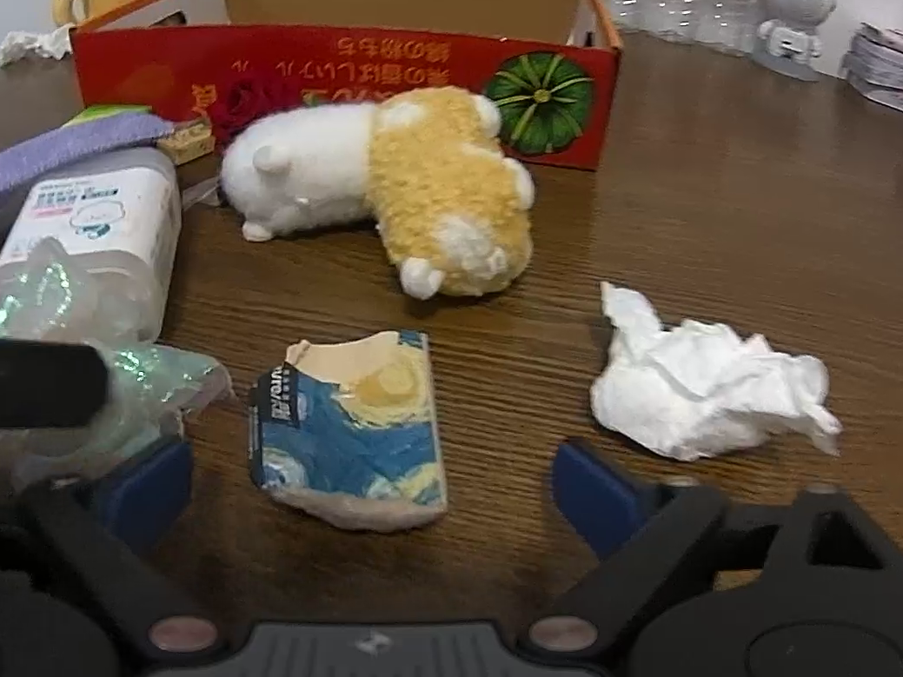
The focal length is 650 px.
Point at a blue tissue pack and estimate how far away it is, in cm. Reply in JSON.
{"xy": [354, 430], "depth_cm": 16.6}
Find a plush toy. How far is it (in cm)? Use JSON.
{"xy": [384, 187], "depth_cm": 24.3}
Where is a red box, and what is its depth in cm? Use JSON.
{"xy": [349, 74], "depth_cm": 33.4}
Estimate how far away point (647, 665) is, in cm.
4.9
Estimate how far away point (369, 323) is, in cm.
23.6
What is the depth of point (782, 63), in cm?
57.2
